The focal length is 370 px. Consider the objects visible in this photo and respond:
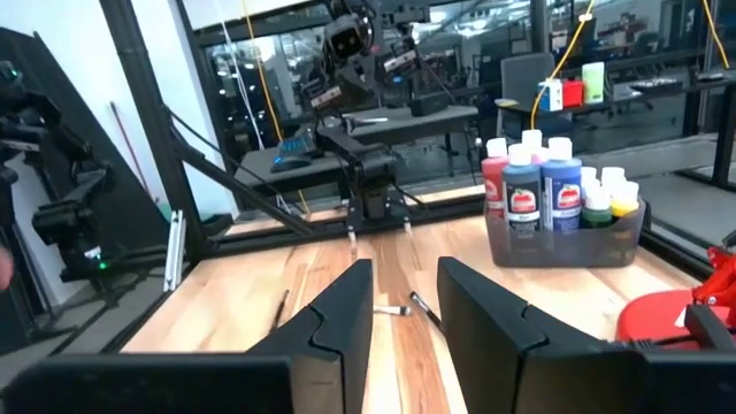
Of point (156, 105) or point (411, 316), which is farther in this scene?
point (156, 105)

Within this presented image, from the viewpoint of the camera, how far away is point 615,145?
359.4cm

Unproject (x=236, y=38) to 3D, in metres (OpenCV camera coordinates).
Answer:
(-1.287, -1.556, 3.432)

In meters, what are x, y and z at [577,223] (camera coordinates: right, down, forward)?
(0.265, 0.022, 0.486)

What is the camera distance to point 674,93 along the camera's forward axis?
213.5 centimetres

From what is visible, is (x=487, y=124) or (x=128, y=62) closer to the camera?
(x=128, y=62)

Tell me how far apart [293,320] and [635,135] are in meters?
4.374

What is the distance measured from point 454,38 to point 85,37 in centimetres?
313.9

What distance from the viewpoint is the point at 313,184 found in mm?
1091

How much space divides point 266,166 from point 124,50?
631 mm

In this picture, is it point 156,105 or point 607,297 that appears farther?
point 156,105

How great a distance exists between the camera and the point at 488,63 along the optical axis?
3622 mm

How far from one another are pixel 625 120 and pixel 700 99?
2.228 feet

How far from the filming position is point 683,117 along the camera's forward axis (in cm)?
353.1

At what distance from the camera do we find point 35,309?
231.5cm

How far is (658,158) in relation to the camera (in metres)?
3.270

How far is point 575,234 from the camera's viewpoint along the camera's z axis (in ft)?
1.571

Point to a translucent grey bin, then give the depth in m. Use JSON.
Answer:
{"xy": [562, 239], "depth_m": 0.487}
